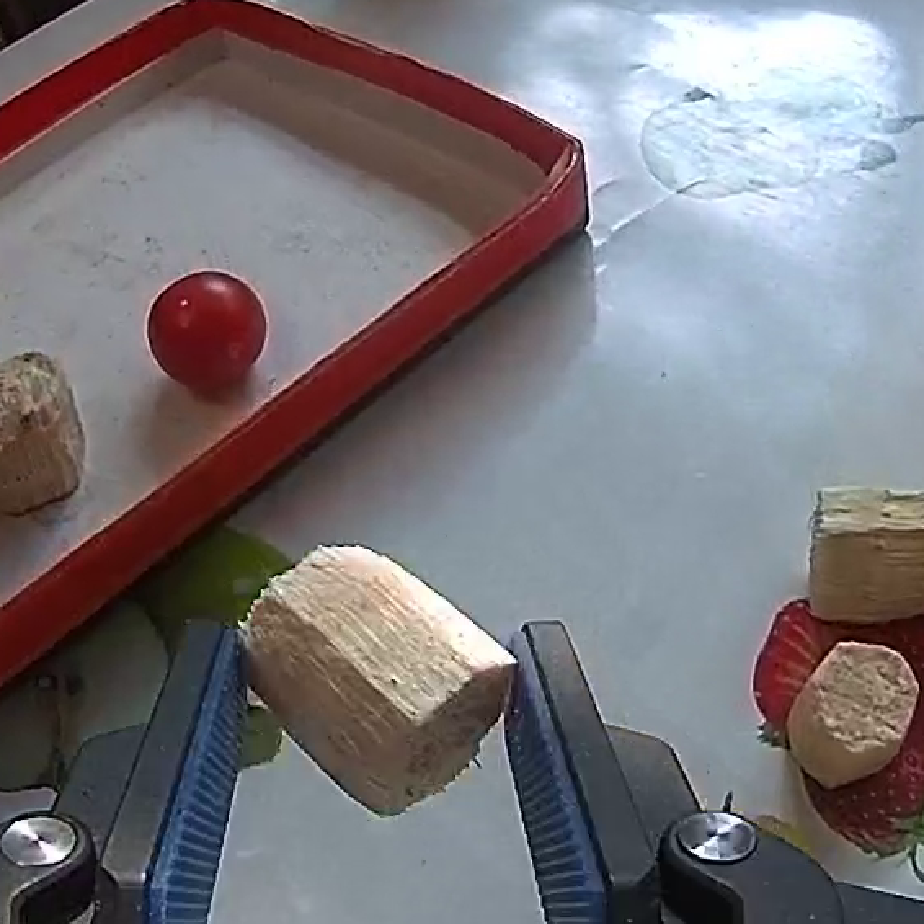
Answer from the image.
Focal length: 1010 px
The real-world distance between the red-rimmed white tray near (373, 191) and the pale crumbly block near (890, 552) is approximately 20.0 centimetres.
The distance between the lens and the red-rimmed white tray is 32.2 centimetres.
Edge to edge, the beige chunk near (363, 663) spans 3.2 centimetres.
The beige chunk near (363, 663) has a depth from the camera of 11.1 centimetres.
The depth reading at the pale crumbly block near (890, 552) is 18.0 centimetres.
